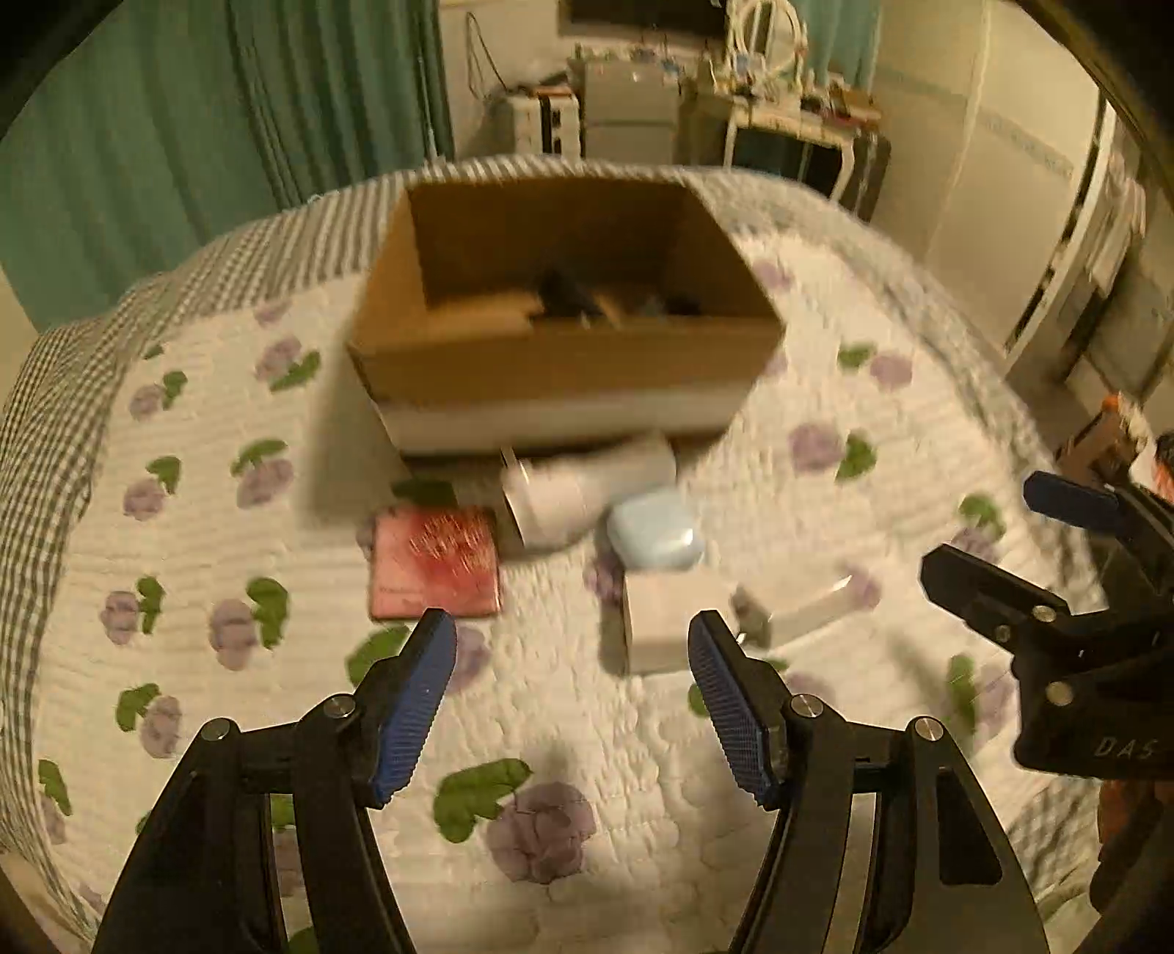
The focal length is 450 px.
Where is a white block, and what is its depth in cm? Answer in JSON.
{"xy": [665, 617], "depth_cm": 20.9}
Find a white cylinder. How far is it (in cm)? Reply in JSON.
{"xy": [588, 492], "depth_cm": 24.3}
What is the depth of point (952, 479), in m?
0.241
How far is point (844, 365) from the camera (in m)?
0.312
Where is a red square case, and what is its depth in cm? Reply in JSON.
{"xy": [434, 562], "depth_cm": 23.9}
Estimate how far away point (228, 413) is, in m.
0.295
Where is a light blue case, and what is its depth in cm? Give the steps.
Location: (654, 540)
Edges: (613, 550), (695, 520)
Span in pixels = √((695 − 613)² + (550 − 520)²) = 87 px
Physical span ≈ 4.9 cm
Depth = focal length × physical span ÷ span in pixels = 450 × 4.9 ÷ 87 = 25.3 cm
